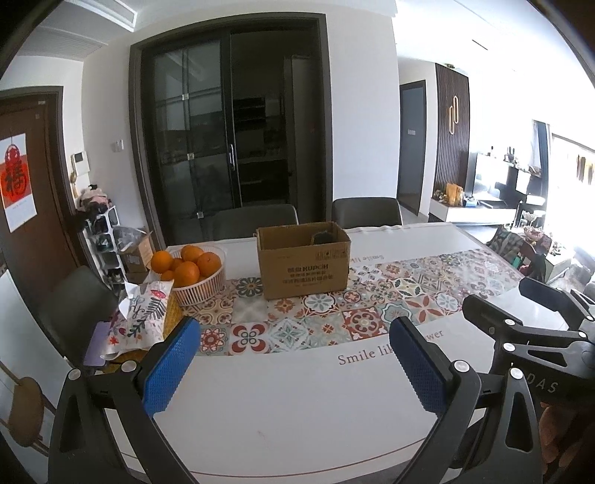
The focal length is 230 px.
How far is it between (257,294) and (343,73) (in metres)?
1.659

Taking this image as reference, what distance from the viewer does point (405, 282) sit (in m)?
0.647

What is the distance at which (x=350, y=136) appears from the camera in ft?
5.083

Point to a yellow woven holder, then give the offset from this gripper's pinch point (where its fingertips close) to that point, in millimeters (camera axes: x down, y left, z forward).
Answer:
(174,315), offset (121, 300, 370)

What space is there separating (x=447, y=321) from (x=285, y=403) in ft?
1.481

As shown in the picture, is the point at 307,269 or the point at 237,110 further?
the point at 237,110

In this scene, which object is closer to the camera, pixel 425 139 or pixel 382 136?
pixel 382 136

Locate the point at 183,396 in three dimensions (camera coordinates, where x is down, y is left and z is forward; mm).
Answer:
(287, 223, 352)

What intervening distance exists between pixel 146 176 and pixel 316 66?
1670mm

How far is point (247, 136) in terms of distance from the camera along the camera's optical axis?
1.761 m

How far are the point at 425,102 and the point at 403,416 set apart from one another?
353.9cm

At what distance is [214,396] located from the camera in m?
0.362

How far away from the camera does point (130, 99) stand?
1.126 meters

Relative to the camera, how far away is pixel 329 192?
1748 millimetres

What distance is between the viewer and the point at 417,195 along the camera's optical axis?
312.9 centimetres

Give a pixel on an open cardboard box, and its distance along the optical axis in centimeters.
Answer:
(304, 263), 56.6 centimeters

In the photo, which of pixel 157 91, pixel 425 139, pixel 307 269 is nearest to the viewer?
pixel 307 269

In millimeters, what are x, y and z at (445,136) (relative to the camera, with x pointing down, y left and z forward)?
(-1560, -2016, 2270)

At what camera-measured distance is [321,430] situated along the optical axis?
30.2cm
